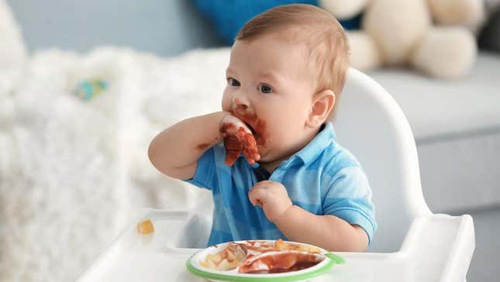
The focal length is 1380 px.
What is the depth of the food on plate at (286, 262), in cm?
143.2
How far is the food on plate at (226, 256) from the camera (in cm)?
145.5
